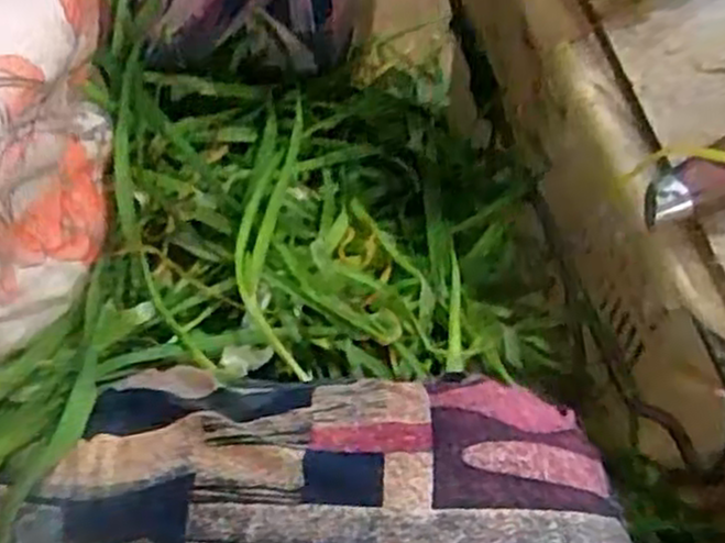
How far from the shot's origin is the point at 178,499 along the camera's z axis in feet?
0.941

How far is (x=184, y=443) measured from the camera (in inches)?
11.83

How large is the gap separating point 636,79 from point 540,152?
125 mm

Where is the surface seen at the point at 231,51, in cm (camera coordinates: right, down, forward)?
(-9.3, -14.9, 63.7)

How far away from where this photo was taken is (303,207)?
48.7 cm

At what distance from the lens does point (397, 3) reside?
101.2 cm

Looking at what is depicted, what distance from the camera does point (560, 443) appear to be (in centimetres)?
27.8

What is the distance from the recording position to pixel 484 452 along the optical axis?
0.870 ft

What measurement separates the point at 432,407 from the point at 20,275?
0.629ft

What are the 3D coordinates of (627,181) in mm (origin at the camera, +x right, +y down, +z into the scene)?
(131, -41, 435)

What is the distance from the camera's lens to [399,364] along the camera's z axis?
47.3 centimetres

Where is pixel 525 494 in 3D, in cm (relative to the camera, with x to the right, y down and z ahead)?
(5.1, 7.1, 25.7)

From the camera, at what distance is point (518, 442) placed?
0.270 metres

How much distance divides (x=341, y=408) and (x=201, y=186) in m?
0.211

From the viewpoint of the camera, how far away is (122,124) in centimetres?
45.5
